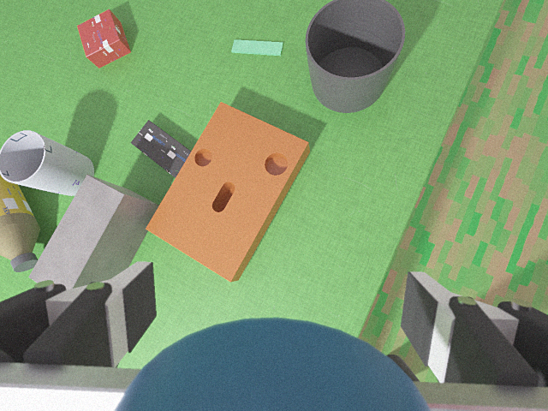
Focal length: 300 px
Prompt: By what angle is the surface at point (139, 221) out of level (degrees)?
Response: 90

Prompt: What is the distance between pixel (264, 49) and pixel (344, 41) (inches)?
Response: 4.9

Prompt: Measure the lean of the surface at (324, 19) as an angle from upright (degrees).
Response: 2

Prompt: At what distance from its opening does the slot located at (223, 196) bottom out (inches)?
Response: 1.1

